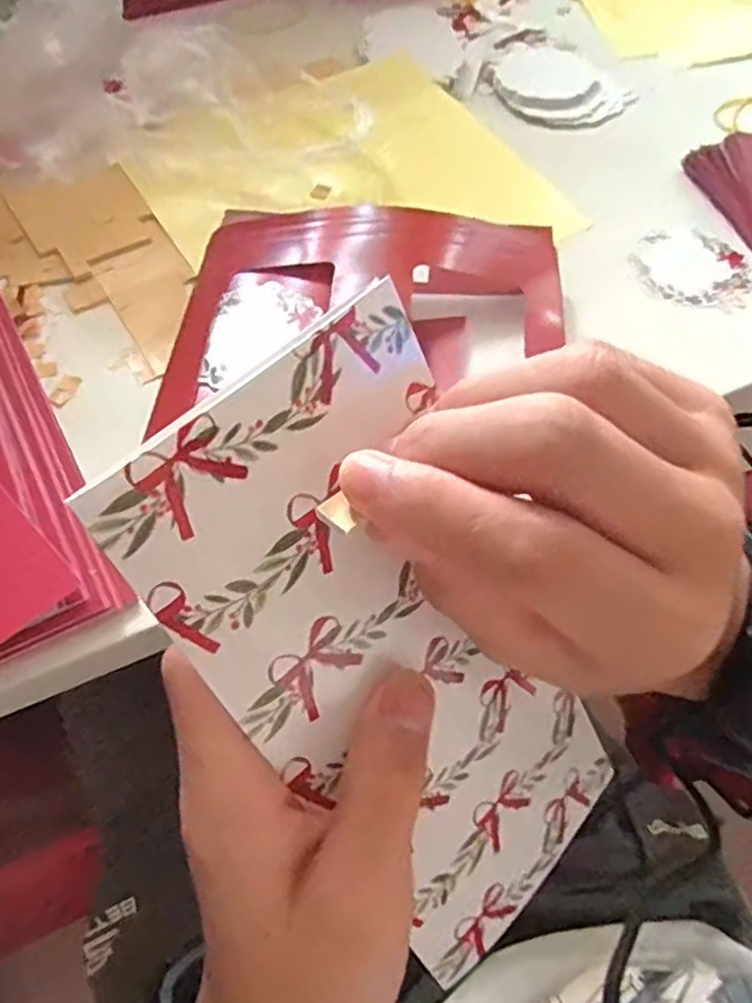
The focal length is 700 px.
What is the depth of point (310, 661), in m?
0.171
